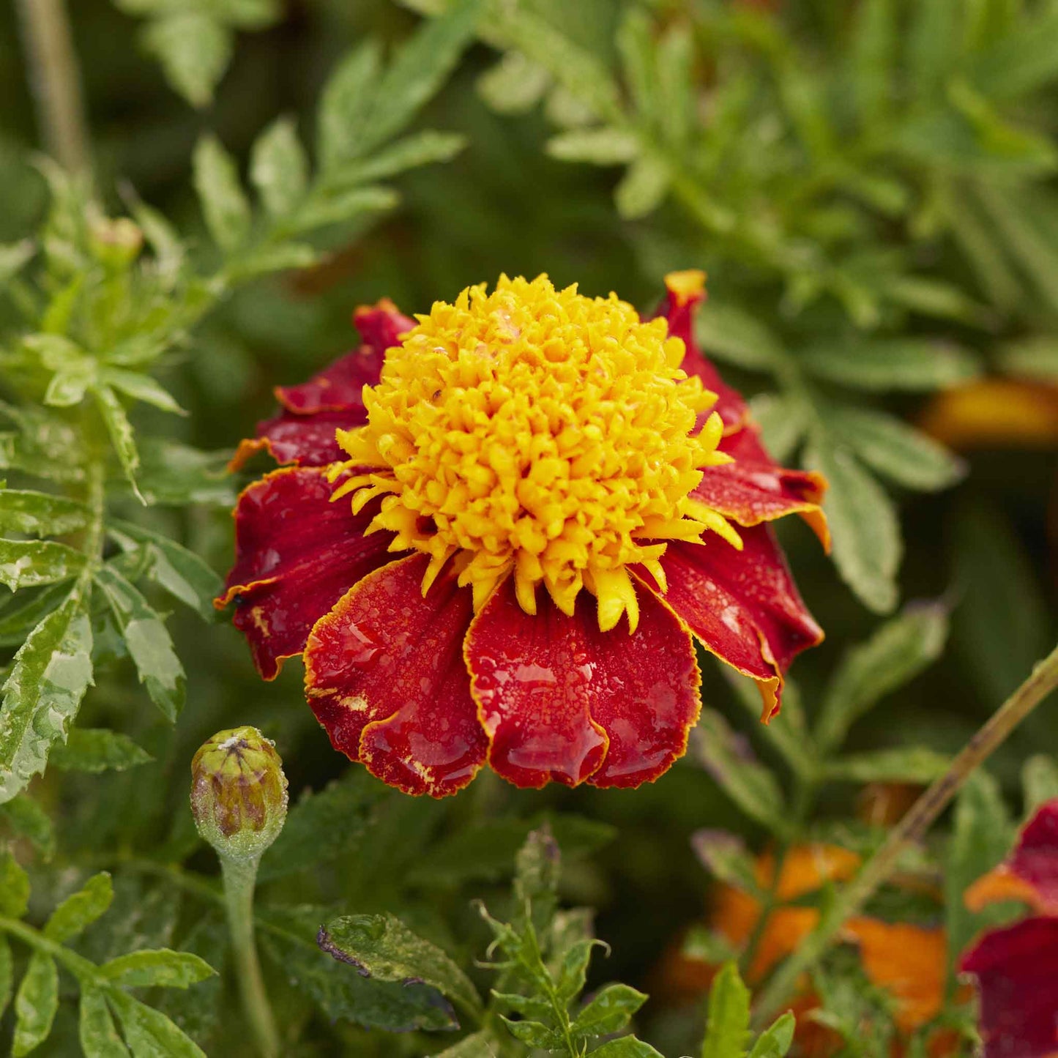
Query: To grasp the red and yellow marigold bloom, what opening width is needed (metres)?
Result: about 0.044 m
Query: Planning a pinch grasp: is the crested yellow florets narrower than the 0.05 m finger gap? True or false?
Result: true
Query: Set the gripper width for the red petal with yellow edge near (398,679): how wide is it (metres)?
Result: about 0.012 m
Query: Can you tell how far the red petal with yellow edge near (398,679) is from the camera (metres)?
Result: about 0.142 m
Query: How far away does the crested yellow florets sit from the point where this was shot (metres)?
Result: about 0.142 m
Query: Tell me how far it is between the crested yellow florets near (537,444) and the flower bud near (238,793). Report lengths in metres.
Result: about 0.033 m
